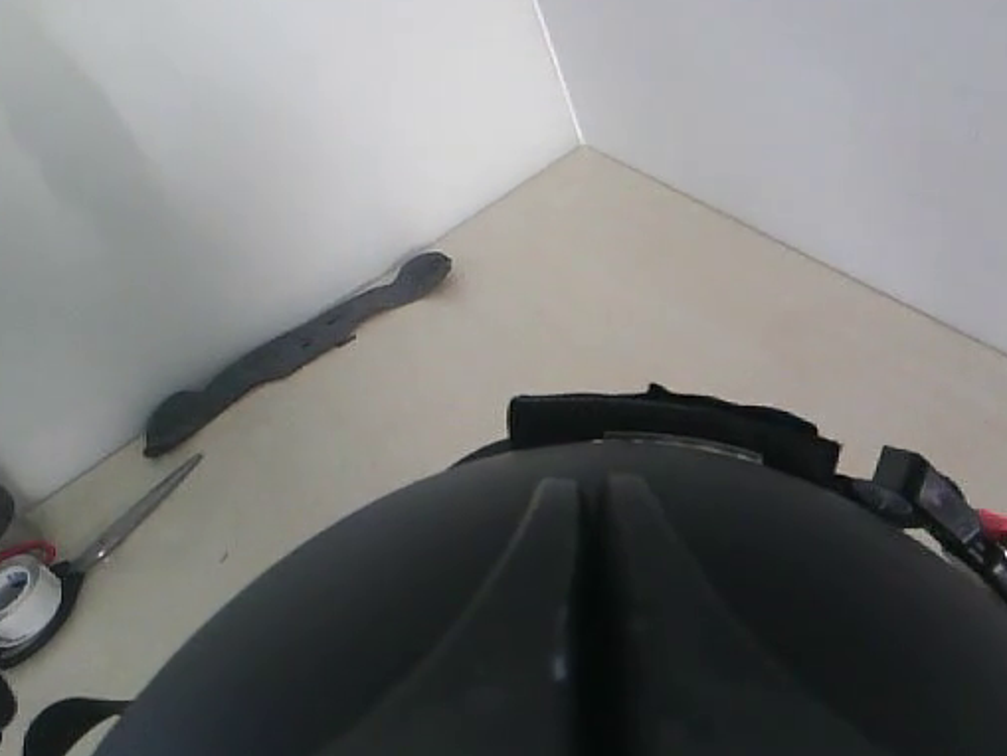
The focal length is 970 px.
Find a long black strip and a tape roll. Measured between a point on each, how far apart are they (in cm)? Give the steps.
Long black strip: at (297, 355), depth ≈ 83.3 cm
Tape roll: at (12, 596), depth ≈ 66.4 cm
Gap in the image plane ≈ 20.6 cm
Depth gap = 83.3 - 66.4 = 16.9 cm
Straight-line distance = √(gap in the image plane² + depth gap²) = √(20.6² + 16.9²) = 26.6 cm
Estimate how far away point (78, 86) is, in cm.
68.9
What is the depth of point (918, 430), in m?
0.633
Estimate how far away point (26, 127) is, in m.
0.679
